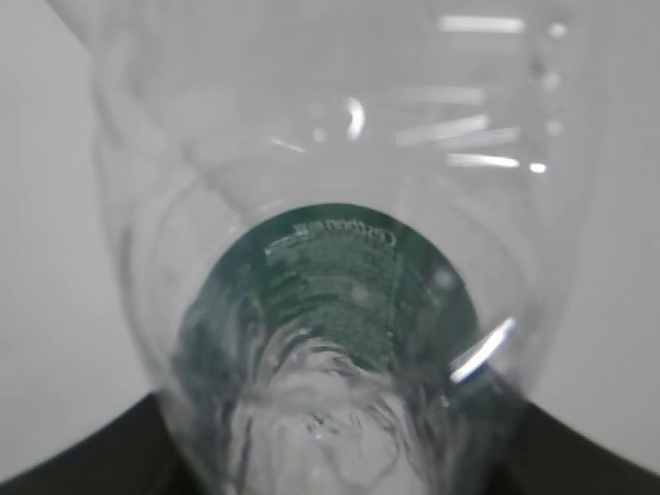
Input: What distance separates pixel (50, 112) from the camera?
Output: 0.386 m
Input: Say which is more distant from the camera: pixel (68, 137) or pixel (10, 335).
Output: Pixel (68, 137)
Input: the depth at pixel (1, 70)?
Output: 0.376 m
